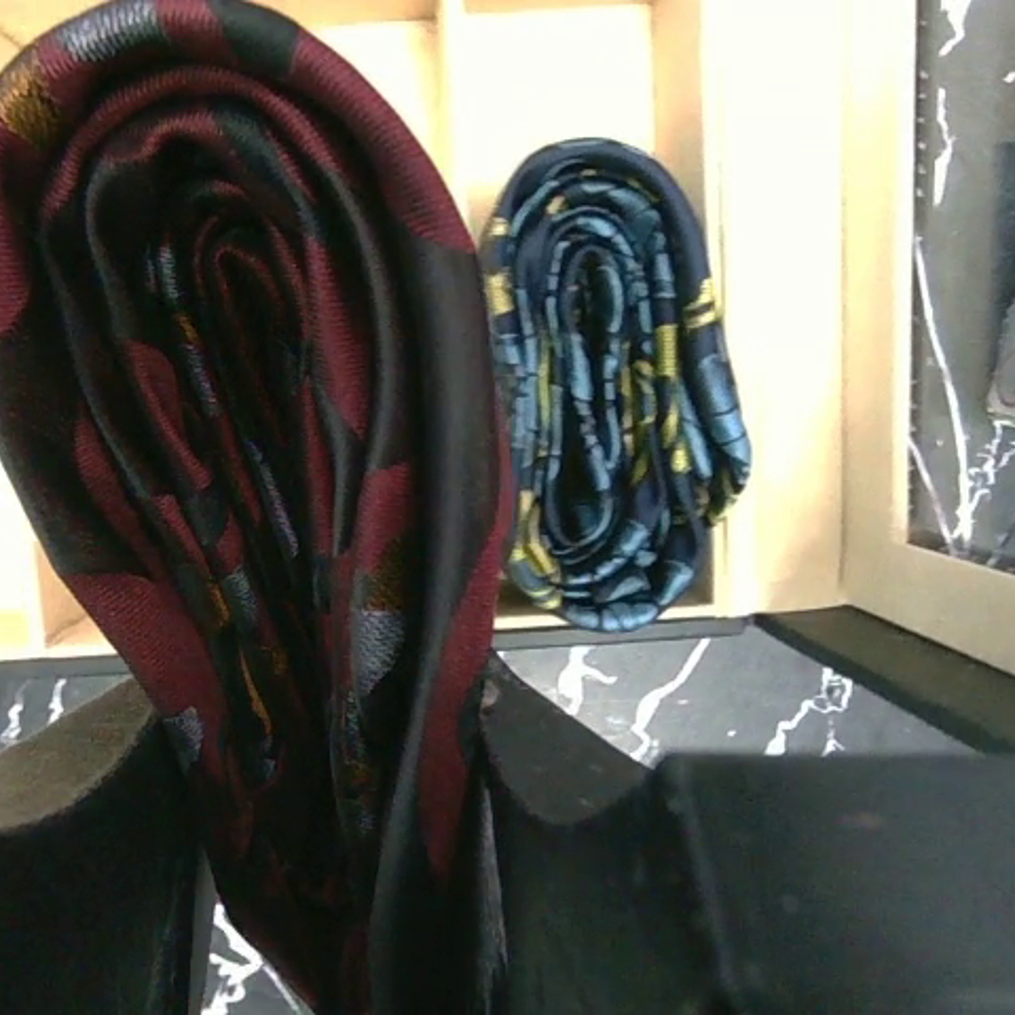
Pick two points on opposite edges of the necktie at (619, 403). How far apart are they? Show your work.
Actual size ≈ 10.5 cm
Edges: (599, 140), (637, 627)
Apparent size = √((637 − 599)² + (627 − 140)²) = 488 px
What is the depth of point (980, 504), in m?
0.272
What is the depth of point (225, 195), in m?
0.087
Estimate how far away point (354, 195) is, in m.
0.080
